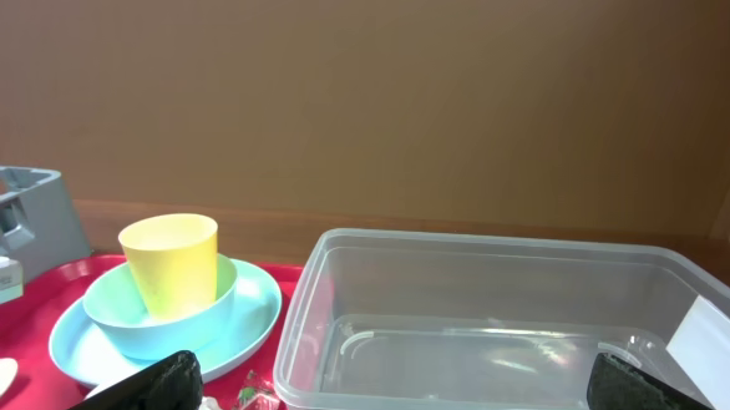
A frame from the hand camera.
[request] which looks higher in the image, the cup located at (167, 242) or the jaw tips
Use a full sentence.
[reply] In the image, the cup located at (167, 242) appears higher than the jaw tips.
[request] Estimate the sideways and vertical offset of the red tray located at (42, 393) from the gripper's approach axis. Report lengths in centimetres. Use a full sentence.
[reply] Aligning the claw with the red tray located at (42, 393) in the tool frame takes 26.2 centimetres left and 16.7 centimetres down.
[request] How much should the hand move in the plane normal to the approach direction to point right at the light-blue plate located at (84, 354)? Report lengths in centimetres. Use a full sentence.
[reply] Aligning the claw with the light-blue plate located at (84, 354) in the gripper's frame takes 25.2 centimetres left and 15.9 centimetres down.
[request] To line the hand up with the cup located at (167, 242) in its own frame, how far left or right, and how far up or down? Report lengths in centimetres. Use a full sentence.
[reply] The in-plane displacement from the gripper axis to the cup located at (167, 242) amounts to 19.3 centimetres left and 8.4 centimetres down.
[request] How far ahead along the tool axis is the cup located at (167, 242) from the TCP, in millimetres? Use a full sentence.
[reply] Ignoring sideways offset, the cup located at (167, 242) is ahead of the fingertips along the tool axis by 228 millimetres.
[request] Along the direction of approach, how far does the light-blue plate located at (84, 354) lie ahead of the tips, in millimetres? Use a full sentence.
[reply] In the gripper's forward direction, the gap from the tips to the light-blue plate located at (84, 354) measures 175 millimetres.
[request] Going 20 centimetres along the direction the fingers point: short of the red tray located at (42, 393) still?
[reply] No
